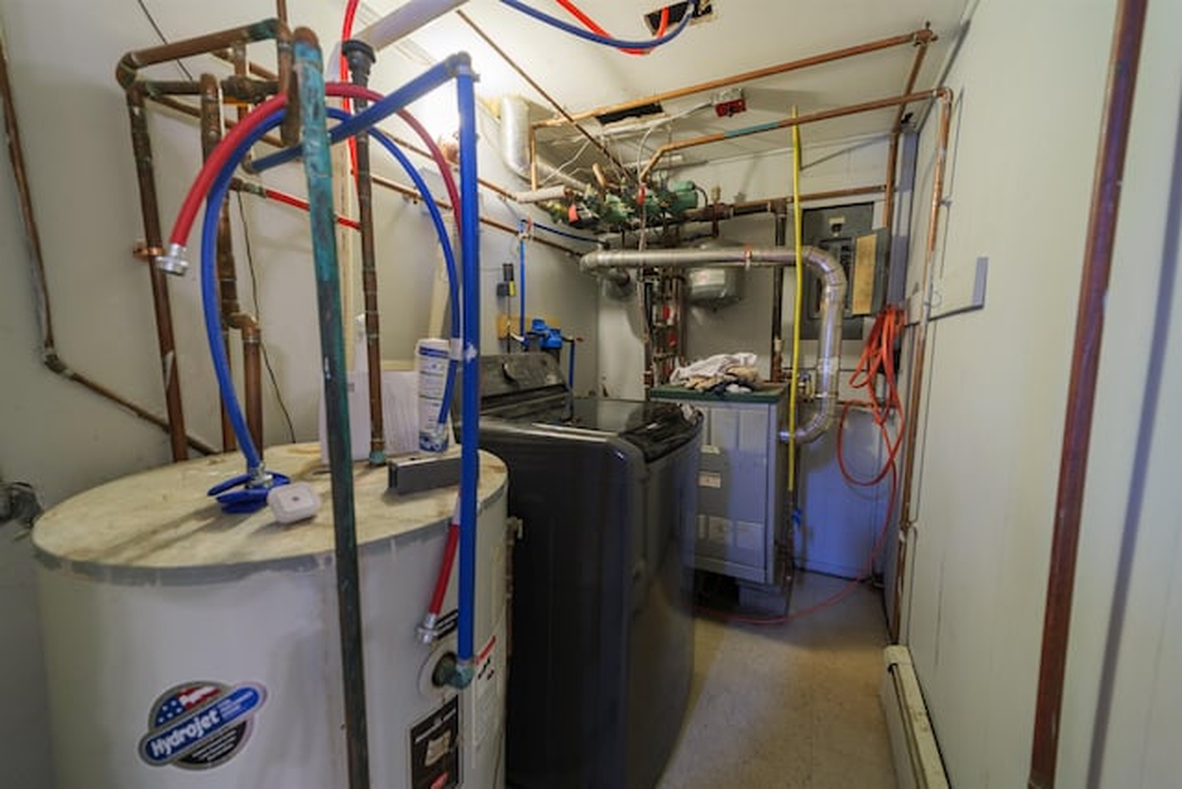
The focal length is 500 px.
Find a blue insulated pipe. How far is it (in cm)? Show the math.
Pixel: (471, 364)
Opposite edges: (466, 60), (466, 675)
Size in pixels = 675 - 60 = 615 px
Real size ~ 102.3 cm
Depth = focal length * real size / size in pixels = 500 * 102.3 / 615 = 83.2 cm
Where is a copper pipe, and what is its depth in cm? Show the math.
Pixel: (918, 353)
Opposite edges: (896, 636), (946, 93)
Size in pixels = sqrt((946 - 896)**2 + (636 - 93)**2) = 545 px
Real size ~ 202.3 cm
Depth = focal length * real size / size in pixels = 500 * 202.3 / 545 = 185.6 cm
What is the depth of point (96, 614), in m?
0.768
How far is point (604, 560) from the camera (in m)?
1.210
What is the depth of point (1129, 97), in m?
0.802
